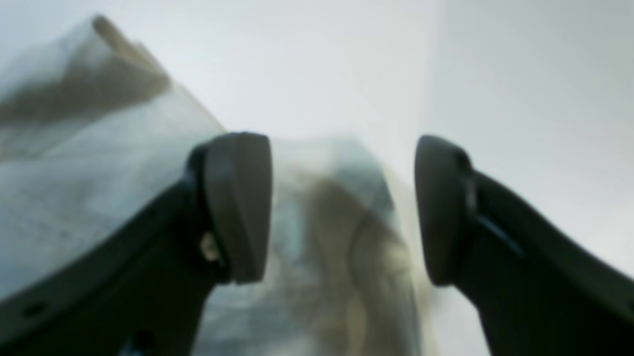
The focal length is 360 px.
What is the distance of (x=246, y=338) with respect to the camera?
13.2 cm

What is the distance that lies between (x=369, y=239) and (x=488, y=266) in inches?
2.30

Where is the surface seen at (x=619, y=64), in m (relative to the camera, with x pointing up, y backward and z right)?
(0.046, -0.136, 0.123)

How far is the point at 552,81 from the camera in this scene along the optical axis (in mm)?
139

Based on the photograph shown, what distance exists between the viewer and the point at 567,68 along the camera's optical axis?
0.455 feet

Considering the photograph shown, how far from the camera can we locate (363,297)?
0.419 feet

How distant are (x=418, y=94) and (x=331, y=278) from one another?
8.2 cm

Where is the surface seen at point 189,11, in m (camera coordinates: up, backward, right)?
(0.075, -0.167, -0.057)

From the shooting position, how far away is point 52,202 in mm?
145

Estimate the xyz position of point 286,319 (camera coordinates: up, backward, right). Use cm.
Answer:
(-5.2, -13.0, -1.1)

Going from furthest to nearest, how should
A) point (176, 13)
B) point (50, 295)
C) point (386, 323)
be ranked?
point (176, 13) → point (386, 323) → point (50, 295)

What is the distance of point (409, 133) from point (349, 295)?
6.9 cm

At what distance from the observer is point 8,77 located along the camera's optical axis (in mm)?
158

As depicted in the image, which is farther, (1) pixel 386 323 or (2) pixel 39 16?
(2) pixel 39 16

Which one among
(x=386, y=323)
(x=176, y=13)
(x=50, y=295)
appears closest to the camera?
(x=50, y=295)

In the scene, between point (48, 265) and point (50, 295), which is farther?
point (48, 265)

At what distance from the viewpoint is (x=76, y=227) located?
0.143 meters

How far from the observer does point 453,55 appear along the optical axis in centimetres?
14.6

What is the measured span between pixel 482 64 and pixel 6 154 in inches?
7.81

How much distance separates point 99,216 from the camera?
14.2cm

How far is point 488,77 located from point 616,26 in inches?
2.24

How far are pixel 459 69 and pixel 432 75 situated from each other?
1.1 cm

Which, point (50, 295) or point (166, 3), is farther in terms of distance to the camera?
point (166, 3)
